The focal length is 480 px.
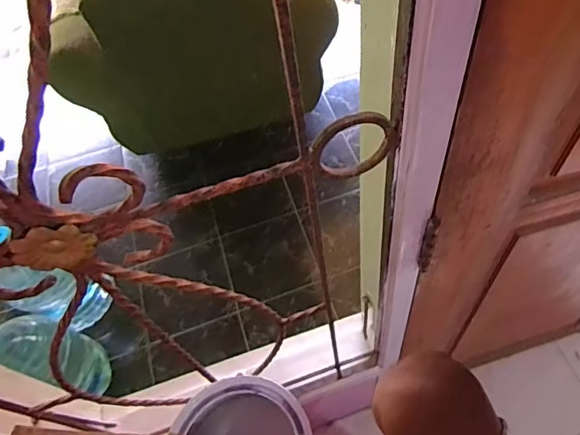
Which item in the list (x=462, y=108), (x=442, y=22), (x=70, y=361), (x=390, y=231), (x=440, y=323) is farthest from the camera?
(x=70, y=361)

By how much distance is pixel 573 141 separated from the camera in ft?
1.596

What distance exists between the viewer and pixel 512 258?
2.434 ft

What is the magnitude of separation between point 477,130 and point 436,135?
0.043 m

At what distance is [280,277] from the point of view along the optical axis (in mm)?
1748

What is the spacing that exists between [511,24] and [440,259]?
390 millimetres

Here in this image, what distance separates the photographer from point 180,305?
69.27 inches

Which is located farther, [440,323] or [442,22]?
[440,323]

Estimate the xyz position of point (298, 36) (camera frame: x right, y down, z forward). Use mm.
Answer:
(31, -644, 1649)

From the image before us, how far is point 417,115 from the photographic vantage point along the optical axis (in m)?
0.381

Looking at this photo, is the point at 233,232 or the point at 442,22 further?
the point at 233,232

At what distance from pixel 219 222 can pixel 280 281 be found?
0.316m

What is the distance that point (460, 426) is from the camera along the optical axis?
41.3cm

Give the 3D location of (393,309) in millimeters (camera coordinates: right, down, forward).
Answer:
(175, 154, 799)

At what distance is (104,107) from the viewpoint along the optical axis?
1.856 metres

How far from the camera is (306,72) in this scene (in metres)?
1.781

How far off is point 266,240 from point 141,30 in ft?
2.788

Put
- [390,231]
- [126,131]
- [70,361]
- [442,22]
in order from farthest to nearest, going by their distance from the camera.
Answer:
1. [126,131]
2. [70,361]
3. [390,231]
4. [442,22]

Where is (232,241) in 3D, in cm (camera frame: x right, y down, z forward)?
(-20.7, 8.4, 180.2)

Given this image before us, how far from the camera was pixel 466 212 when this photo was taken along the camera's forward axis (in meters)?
0.551

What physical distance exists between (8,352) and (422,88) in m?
1.391

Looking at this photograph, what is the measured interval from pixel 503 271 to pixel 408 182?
0.422 meters

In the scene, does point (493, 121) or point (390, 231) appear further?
point (390, 231)
